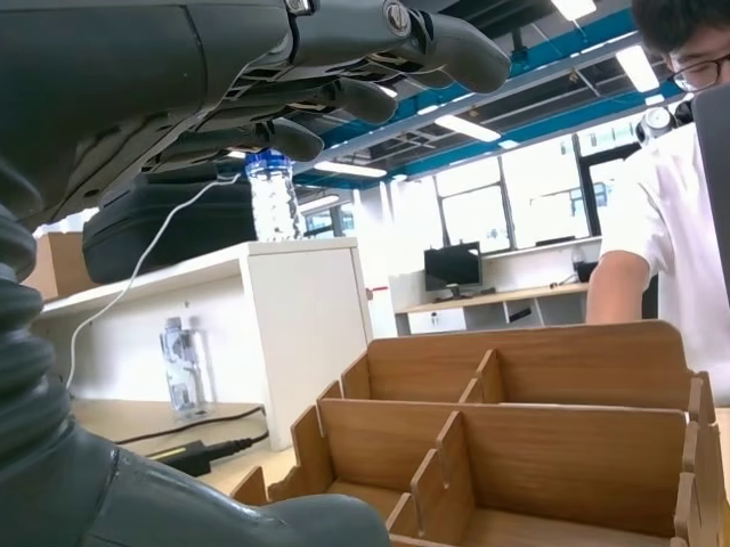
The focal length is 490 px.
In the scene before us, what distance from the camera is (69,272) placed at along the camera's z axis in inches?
35.71

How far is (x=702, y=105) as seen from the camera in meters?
0.25

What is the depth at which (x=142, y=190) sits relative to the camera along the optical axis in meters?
0.67

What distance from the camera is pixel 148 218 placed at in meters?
0.66
